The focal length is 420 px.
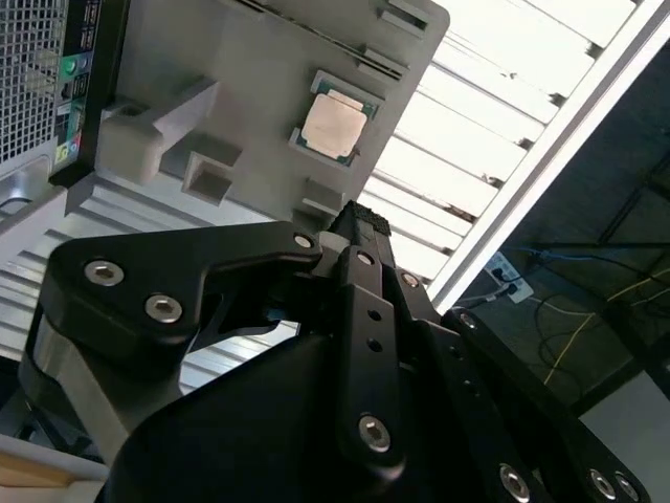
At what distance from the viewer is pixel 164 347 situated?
68 millimetres

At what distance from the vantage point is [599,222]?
1.260m

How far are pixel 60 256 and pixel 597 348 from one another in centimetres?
183.2

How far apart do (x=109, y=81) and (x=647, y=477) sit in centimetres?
189.0

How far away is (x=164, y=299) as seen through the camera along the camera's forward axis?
0.247 feet

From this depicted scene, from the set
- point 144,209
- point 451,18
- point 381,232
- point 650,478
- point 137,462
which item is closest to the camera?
point 137,462

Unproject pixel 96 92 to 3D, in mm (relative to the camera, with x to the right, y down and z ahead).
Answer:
(-185, -122, 321)

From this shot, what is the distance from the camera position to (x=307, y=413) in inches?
2.85

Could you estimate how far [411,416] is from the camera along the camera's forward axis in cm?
8.2

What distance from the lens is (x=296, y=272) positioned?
0.111 meters

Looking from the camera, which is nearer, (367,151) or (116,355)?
(116,355)

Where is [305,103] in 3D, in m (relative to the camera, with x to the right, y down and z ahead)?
(-0.022, -0.115, 0.329)

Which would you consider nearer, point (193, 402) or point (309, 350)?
point (193, 402)

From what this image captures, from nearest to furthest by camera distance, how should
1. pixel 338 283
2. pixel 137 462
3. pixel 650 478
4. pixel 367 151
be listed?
pixel 137 462, pixel 338 283, pixel 367 151, pixel 650 478

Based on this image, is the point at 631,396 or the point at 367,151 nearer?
the point at 367,151

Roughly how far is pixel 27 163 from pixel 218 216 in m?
0.153

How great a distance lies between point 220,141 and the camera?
350mm

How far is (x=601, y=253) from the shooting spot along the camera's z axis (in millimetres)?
1279

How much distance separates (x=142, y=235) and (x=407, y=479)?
7.0 centimetres

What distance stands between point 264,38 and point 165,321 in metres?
0.290

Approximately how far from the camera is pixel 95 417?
0.222 ft

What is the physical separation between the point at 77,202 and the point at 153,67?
0.432 feet

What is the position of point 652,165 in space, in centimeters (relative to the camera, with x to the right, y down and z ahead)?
(90.7, -23.7, 116.4)
